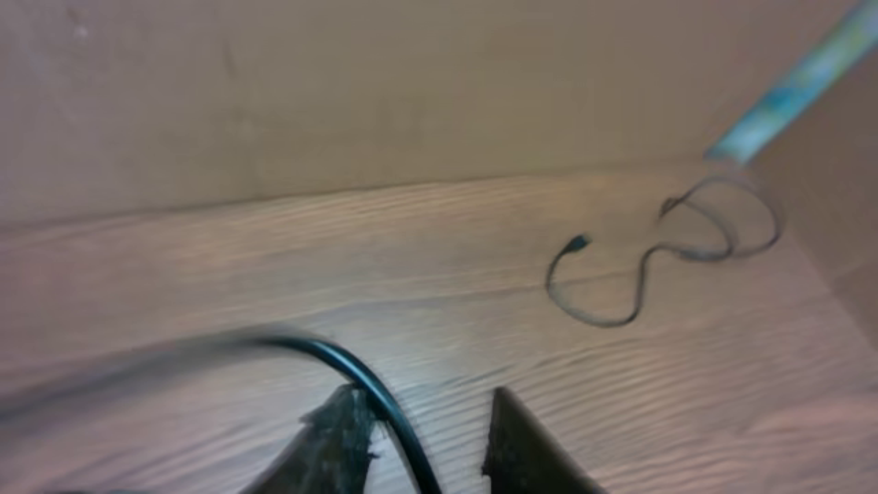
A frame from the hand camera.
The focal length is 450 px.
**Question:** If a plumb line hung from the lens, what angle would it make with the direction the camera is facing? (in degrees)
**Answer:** 32

